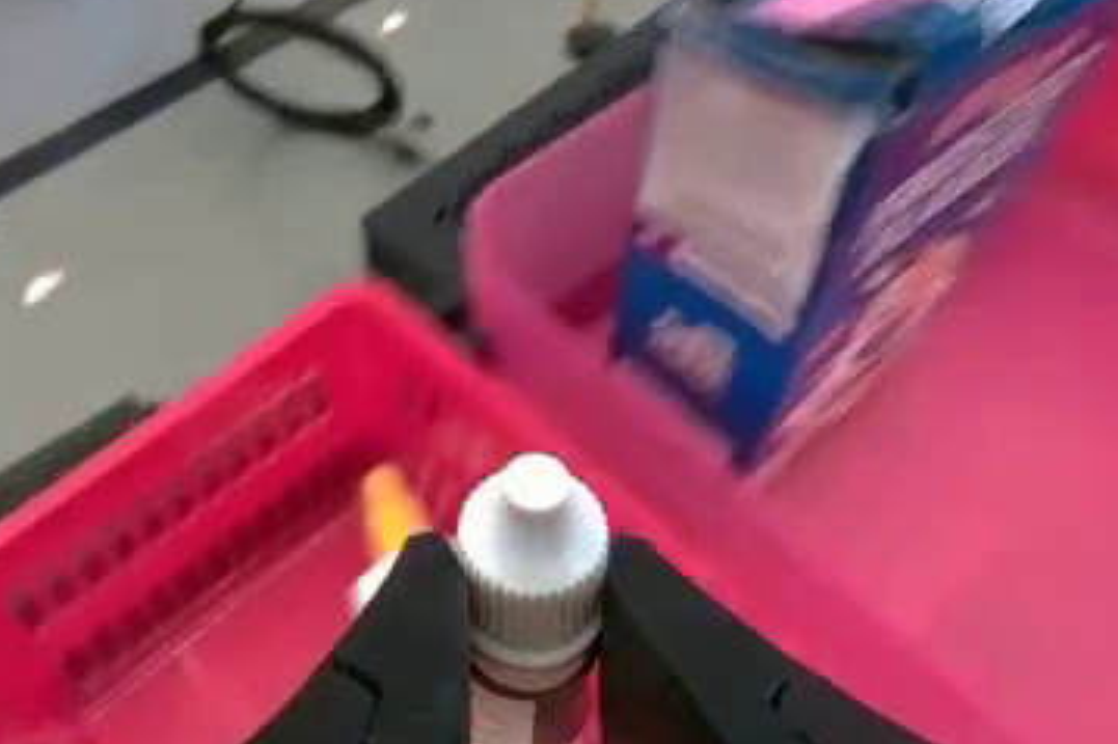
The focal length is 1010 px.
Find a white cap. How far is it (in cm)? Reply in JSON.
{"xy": [534, 533], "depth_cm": 9.0}
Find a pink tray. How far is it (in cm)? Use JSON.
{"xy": [1107, 502], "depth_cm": 23.7}
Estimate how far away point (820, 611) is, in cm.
16.5
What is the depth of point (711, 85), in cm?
15.5
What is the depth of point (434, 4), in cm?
165.6
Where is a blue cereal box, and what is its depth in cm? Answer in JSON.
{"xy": [864, 91], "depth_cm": 13.8}
